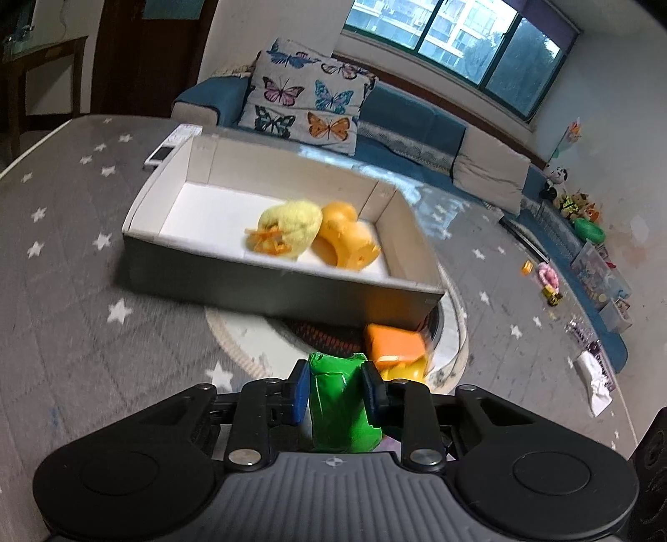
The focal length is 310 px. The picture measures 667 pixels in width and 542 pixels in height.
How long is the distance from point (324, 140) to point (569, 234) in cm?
174.6

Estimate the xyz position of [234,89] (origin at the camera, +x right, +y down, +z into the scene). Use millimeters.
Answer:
(-460, -918, 1120)

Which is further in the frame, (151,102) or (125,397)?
(151,102)

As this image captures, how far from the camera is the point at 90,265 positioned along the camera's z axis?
22.5 centimetres

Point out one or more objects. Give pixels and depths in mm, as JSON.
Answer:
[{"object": "orange toy", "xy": [346, 242], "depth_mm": 307}, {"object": "orange block", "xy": [394, 344], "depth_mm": 274}, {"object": "soft pouch", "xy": [340, 407], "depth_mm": 142}, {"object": "star-patterned tabletop", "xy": [79, 317], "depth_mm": 192}, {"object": "open cardboard box", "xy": [267, 288], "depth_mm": 236}, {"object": "yellow plush toy", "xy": [292, 227], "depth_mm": 272}]

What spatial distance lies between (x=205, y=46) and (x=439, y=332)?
2032 millimetres

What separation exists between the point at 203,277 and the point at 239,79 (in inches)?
58.30

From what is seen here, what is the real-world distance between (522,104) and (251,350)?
10.647 ft

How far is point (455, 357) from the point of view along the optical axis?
12.44 inches

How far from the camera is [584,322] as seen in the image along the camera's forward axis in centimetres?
51.3

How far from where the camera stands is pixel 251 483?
1.99 inches

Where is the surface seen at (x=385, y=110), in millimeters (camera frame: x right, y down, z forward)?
(294, -1088, 1597)

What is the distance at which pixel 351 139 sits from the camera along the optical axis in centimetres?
142.4

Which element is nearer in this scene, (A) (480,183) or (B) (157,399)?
(B) (157,399)

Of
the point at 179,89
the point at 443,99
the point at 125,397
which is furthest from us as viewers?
the point at 443,99

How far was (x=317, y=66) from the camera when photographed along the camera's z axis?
1251mm

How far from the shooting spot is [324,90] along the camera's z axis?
1307 mm

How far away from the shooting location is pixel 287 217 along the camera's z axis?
0.27 m
